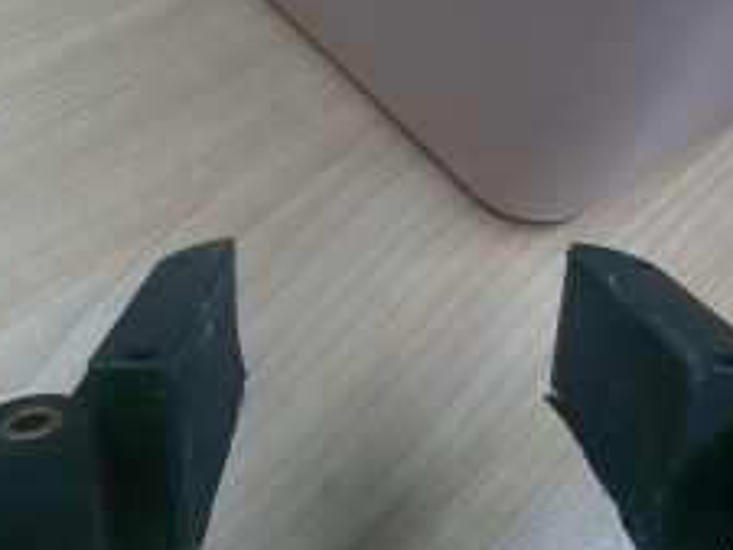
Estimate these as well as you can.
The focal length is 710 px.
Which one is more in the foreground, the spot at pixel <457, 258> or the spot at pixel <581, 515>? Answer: The spot at pixel <581, 515>.
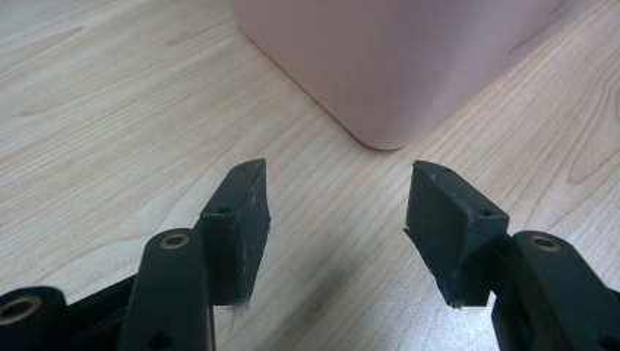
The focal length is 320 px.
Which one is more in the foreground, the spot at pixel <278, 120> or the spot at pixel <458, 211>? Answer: The spot at pixel <458, 211>.
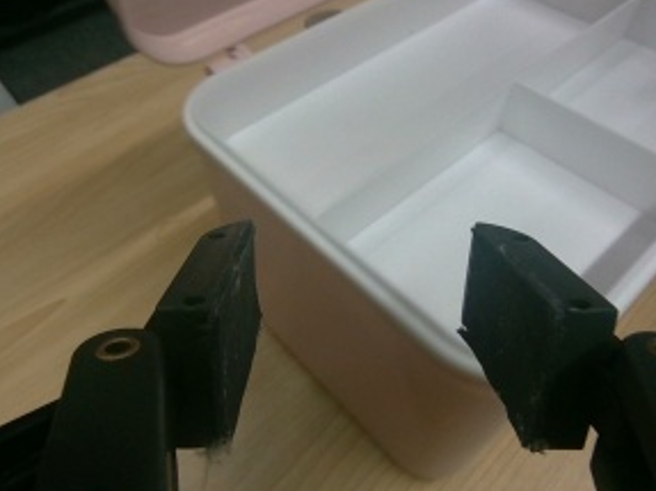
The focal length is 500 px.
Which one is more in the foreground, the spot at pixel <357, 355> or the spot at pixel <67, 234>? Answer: The spot at pixel <357, 355>.
